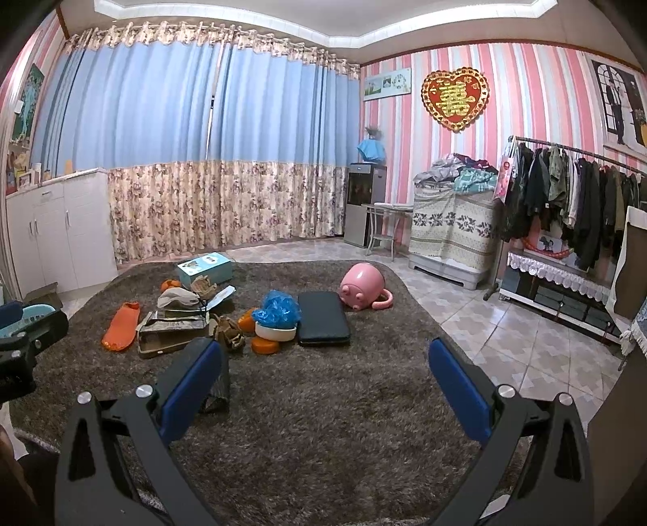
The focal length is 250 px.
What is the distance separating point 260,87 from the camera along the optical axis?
2.159 metres

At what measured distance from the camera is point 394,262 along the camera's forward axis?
251.0 centimetres

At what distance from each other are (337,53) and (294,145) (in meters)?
1.574

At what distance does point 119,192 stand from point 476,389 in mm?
2641

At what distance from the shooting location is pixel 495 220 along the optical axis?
1.694 metres

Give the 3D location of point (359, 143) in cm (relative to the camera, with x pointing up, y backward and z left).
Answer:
(166.8, -310.2, -48.8)

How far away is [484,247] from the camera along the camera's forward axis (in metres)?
1.756

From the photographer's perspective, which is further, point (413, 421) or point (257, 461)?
point (413, 421)

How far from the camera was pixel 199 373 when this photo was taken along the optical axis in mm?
81

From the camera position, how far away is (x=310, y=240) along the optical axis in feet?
10.366

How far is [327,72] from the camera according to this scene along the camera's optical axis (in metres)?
2.526

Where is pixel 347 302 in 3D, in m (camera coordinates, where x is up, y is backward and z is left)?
(-0.069, -0.473, -0.044)

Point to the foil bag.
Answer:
(218, 389)

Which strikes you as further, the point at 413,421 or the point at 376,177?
the point at 376,177

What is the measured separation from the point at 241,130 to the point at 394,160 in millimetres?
1828

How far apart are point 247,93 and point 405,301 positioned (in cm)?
268.4

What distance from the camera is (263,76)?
211.9cm

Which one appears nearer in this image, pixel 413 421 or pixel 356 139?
pixel 413 421
